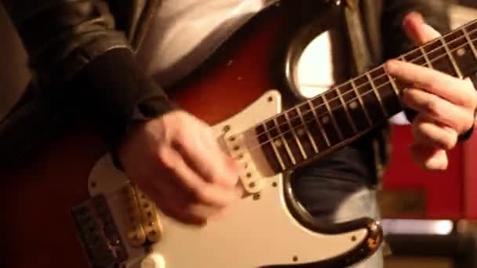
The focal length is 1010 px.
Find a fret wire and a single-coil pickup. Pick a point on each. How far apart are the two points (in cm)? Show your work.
Fret wire: pixel (274, 146), depth ≈ 114.3 cm
Single-coil pickup: pixel (140, 217), depth ≈ 115.4 cm
Offset across the image ≈ 17.1 cm
Depth offset = 115.4 − 114.3 = 1.1 cm
Straight-line distance = √(offset across the image² + depth offset²) = √(17.1² + 1.1²) = 17.1 cm
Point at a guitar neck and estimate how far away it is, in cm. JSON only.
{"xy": [358, 103], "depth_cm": 113.6}
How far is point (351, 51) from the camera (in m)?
1.190
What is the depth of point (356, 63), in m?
1.190
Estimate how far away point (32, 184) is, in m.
1.208
